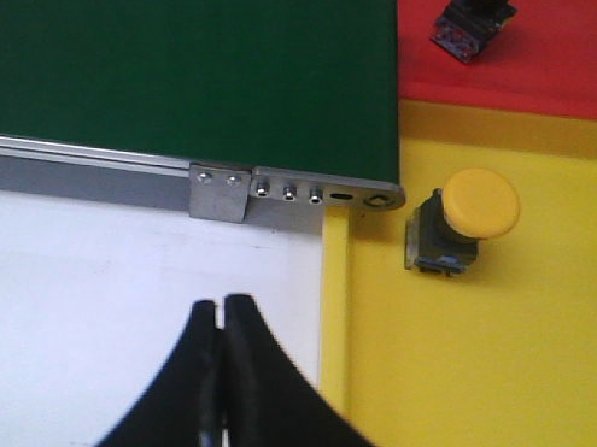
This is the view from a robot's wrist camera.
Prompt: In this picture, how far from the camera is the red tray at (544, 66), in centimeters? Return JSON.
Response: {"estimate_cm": 42.8}

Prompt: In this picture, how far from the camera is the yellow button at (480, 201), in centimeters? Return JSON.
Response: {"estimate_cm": 29.7}

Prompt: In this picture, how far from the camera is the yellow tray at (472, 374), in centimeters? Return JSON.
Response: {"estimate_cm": 33.2}

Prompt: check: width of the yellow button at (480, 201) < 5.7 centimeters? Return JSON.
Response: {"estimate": true}

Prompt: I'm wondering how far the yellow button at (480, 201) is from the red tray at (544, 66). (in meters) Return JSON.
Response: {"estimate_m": 0.190}

